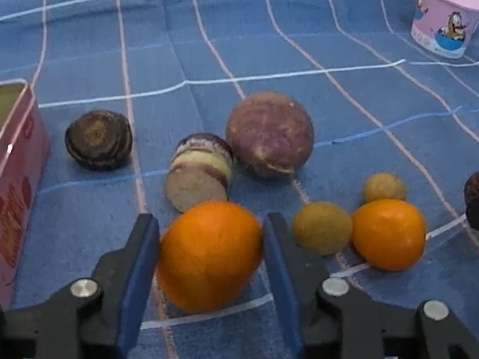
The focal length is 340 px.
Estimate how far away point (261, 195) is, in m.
0.186
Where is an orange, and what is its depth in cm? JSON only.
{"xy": [212, 247], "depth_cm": 11.3}
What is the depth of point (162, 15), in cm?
36.9
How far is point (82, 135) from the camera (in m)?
0.196
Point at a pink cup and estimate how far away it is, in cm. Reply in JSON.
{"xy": [448, 12], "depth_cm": 33.1}
